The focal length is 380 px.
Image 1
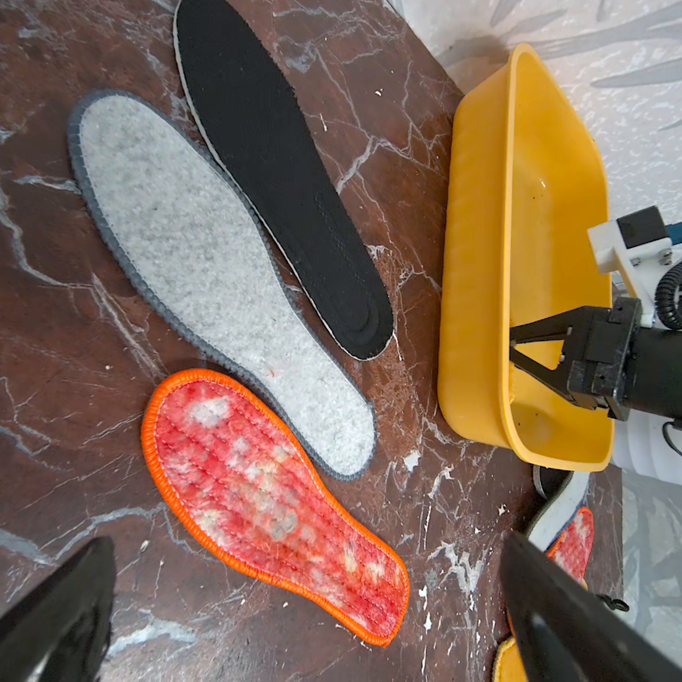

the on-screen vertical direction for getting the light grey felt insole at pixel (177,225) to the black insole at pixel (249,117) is up
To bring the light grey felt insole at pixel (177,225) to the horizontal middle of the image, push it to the right.
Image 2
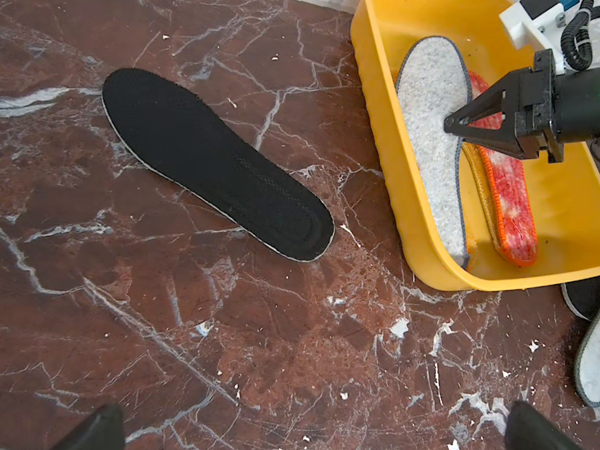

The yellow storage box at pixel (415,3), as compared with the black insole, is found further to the right in the image.
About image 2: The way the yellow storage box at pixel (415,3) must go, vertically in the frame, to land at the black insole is down.
